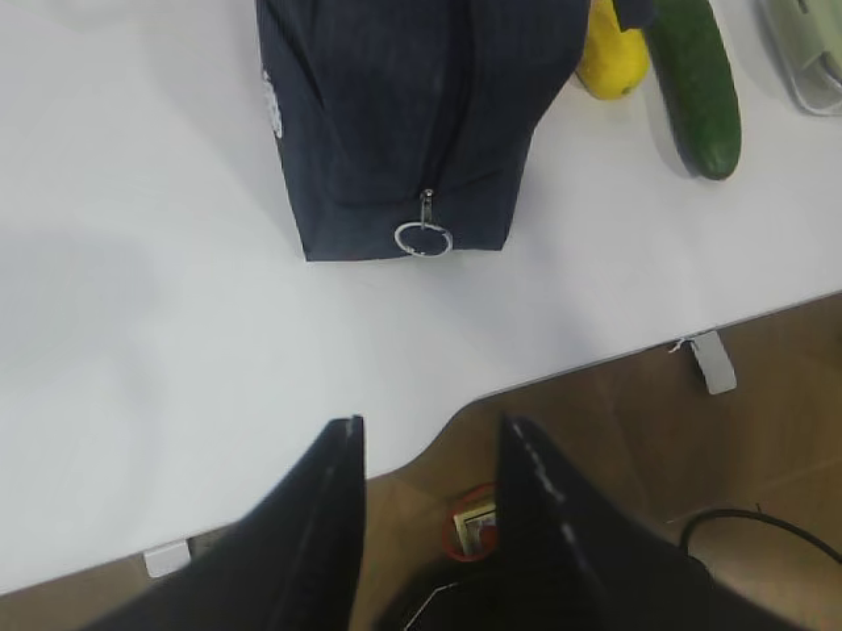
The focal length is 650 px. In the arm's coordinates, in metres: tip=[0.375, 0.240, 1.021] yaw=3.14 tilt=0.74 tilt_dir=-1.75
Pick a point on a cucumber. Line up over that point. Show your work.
Cucumber: at (682, 33)
Where the gripper would land: (354, 519)
Gap right in the picture ≈ 0.209 m
Gap up in the picture ≈ 0.320 m
Picture right, in the arm's axes = (cos(yaw), sin(yaw)) = (cos(3.14), sin(3.14)) = (-1.000, 0.002)
Picture up, in the arm's axes = (-sin(yaw), cos(yaw)) = (-0.002, -1.000)
Move = gap right × picture right + gap up × picture up = 0.209 × (-1.000, 0.002) + 0.320 × (-0.002, -1.000) = (-0.210, -0.320) m
Target = tip + move = (0.375, 0.240) + (-0.210, -0.320) = (0.165, -0.080) m
Length of the move = √((-0.210)² + (-0.320)²) = 0.383 m
Lined up before the move (within 0.02 m)? 0.383 ≥ 0.02, so no
